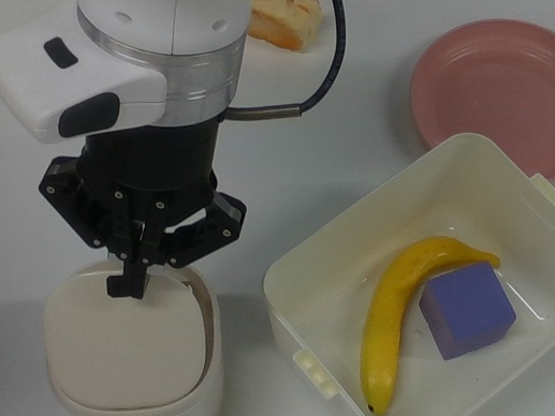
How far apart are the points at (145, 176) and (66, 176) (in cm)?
7.9
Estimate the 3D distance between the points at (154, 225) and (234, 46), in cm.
14.7
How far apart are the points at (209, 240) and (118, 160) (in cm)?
9.3
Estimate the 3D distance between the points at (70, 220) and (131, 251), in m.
0.04
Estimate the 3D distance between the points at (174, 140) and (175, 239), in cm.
12.0
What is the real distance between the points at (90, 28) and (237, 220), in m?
0.17
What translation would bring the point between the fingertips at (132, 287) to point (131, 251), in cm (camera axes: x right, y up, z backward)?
0.6, 2.5, 3.5
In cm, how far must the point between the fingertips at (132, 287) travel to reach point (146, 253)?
5.4
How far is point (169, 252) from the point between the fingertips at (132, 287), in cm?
5.9
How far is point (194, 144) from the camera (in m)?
0.52
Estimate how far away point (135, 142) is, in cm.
51.1
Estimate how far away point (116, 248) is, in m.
0.61
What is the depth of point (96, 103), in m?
0.46
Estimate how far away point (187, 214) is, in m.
0.58
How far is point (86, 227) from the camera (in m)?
0.60
